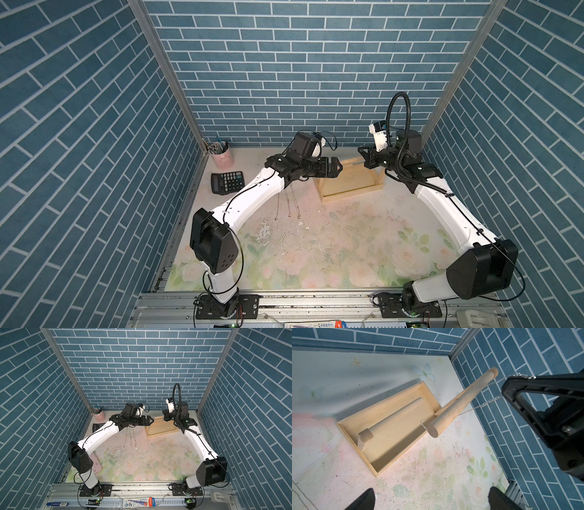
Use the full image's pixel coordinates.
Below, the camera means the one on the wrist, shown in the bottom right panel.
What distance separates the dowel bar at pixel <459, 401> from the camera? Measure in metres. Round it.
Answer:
0.18 metres
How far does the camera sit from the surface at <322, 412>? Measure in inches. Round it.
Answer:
11 inches
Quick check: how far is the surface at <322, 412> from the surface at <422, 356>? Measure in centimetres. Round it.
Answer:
42 centimetres
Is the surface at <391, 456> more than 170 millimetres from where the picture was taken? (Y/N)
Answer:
Y
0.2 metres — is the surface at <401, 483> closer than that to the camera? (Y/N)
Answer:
N
